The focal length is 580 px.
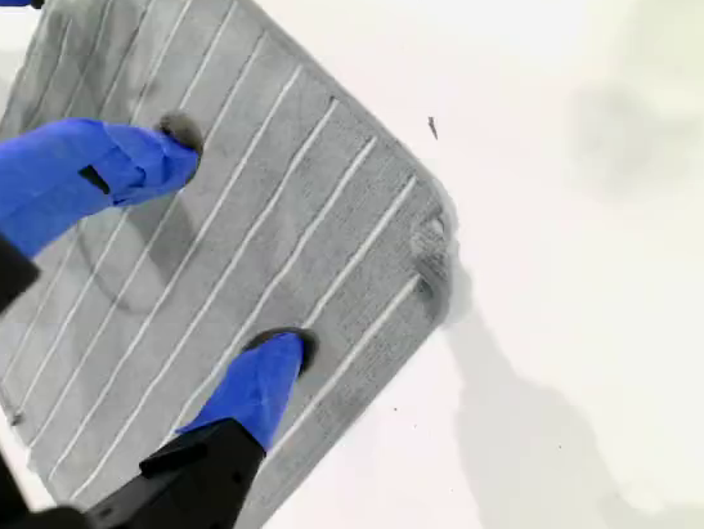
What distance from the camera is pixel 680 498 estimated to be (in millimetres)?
173

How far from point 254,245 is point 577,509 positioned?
151 mm

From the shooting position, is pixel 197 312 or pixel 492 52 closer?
pixel 492 52

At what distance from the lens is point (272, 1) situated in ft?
0.71

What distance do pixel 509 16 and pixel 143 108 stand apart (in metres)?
0.16

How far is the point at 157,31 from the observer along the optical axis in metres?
0.24

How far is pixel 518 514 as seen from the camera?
0.20 metres

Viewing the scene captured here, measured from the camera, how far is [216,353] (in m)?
0.26

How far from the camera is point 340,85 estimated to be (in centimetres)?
20.9

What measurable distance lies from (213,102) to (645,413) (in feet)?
0.63

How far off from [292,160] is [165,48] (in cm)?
7.7

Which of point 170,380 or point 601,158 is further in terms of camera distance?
point 170,380

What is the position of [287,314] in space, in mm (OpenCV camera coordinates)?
(-26, 20, 236)

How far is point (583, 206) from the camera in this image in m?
0.18

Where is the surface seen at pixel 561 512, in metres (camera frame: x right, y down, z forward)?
(0.069, 0.082, 0.192)

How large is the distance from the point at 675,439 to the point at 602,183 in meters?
0.08

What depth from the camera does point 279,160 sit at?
22.6 centimetres

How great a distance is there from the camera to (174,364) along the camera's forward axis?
27.0 cm

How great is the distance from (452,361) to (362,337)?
36mm

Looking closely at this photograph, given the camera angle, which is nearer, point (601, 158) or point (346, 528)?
point (601, 158)

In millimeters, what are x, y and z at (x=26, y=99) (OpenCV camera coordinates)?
(-165, -83, 294)
